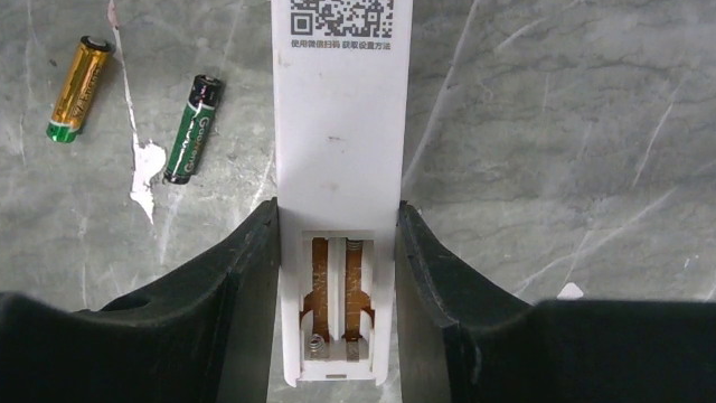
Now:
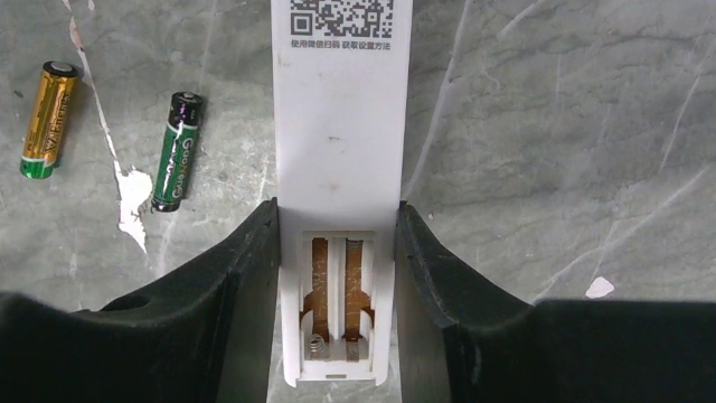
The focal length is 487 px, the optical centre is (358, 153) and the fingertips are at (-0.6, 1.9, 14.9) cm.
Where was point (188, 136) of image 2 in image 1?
[205, 115]
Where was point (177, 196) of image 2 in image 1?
[188, 170]
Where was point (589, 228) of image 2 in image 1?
[564, 236]
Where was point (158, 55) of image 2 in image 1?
[185, 39]
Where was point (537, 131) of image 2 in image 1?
[523, 141]
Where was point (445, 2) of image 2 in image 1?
[450, 16]
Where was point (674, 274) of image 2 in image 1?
[638, 286]
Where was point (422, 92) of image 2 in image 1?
[422, 95]
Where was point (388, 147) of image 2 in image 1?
[388, 149]
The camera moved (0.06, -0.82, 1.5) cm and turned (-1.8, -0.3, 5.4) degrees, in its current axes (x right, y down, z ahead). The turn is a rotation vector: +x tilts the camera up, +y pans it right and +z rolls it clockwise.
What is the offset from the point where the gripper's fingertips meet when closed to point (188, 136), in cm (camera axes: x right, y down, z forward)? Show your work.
Same point in image 1: (205, 115)
Lens distortion: small
With the camera's turn undone = (205, 115) rotated by (1.8, 0.3, -5.4) degrees = (204, 114)
Parallax in y = 114 − 136 = -22 px
Pixels from centre = 114 − 153 = -39 px
Depth = (focal length × move down − pixels from centre × move ahead) / parallax = (487 × (-0.82) − (-39) × 1.5) / (-22) = (-399.34 − (-58.5)) / (-22) = -340.84 / (-22) = 15.5 cm
Right of the camera = (x − centre x) × depth / focal length = (188 − 358) × 15.5 / 487 = -5.4 cm
Down from the camera = (y − centre y) × depth / focal length = (136 − 153) × 15.5 / 487 = -0.5 cm
Offset = (right, down, depth) − fingertips = (-5.4, -0.5, 15.5) − (-0.6, 1.9, 14.9) = (-4.8, -2.4, 0.6) cm
Between the fingers? no
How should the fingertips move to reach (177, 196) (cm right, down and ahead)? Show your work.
Same point in image 1: (188, 170)
Lens distortion: small
With the camera's turn undone = (188, 170) rotated by (1.8, 0.3, -5.4) degrees = (193, 170)
Parallax in y = 170 − 196 = -26 px
Pixels from centre = 170 − 153 = 17 px
Depth = (focal length × move down − pixels from centre × move ahead) / parallax = (487 × (-0.82) − 17 × 1.5) / (-26) = (-399.34 − 25.5) / (-26) = -424.84 / (-26) = 16.3 cm
Right of the camera = (x − centre x) × depth / focal length = (177 − 358) × 16.3 / 487 = -6.1 cm
Down from the camera = (y − centre y) × depth / focal length = (196 − 153) × 16.3 / 487 = 1.4 cm
Offset = (right, down, depth) − fingertips = (-6.1, 1.4, 16.3) − (-0.6, 1.9, 14.9) = (-5.5, -0.5, 1.4) cm
Between the fingers? no
